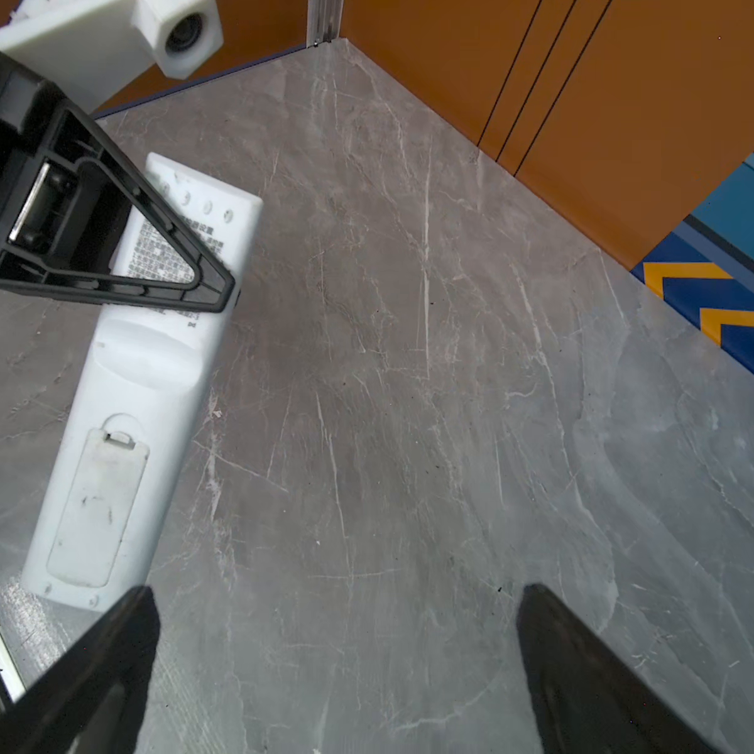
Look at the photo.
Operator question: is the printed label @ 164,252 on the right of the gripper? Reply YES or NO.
NO.
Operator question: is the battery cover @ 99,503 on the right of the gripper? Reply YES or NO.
NO.
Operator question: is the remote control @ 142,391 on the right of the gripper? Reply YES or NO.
NO.
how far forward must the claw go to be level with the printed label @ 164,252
111 millimeters along the approach axis.
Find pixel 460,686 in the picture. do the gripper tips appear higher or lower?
In the picture, the gripper tips appear higher than pixel 460,686.
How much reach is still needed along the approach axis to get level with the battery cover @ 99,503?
70 millimeters forward.
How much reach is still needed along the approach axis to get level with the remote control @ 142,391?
It's 90 millimeters.
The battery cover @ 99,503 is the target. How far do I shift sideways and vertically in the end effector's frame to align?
Move the gripper 99 millimeters left and 38 millimeters down.
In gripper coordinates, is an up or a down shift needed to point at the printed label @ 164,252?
In the tool frame, the vertical direction toward the printed label @ 164,252 is up.
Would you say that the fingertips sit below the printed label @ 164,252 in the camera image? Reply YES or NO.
YES.
